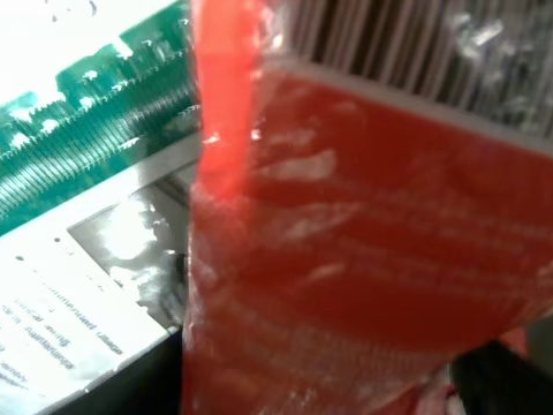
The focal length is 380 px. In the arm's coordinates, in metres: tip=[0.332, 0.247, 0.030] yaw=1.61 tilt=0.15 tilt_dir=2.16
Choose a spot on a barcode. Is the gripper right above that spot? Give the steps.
Barcode: pixel (516, 61)
Spot straight below the gripper: (322, 340)
Gap right in the image: about 0.030 m
Gap up in the image: about 0.066 m
Image right, in the arm's axes = (cos(yaw), sin(yaw)) = (cos(1.61), sin(1.61)) = (-0.039, 0.999)
Image up, in the arm's axes = (-sin(yaw), cos(yaw)) = (-0.999, -0.039)
Move = gap right * image right + gap up * image up = 0.030 * (-0.039, 0.999) + 0.066 * (-0.999, -0.039) = (-0.067, 0.027) m
Target = tip + move = (0.332, 0.247) + (-0.067, 0.027) = (0.265, 0.274) m
Distance to move = sqrt((-0.067)^2 + 0.027^2) = 0.072 m
Lined up (within 0.02 m)? 0.072 >= 0.02, so no
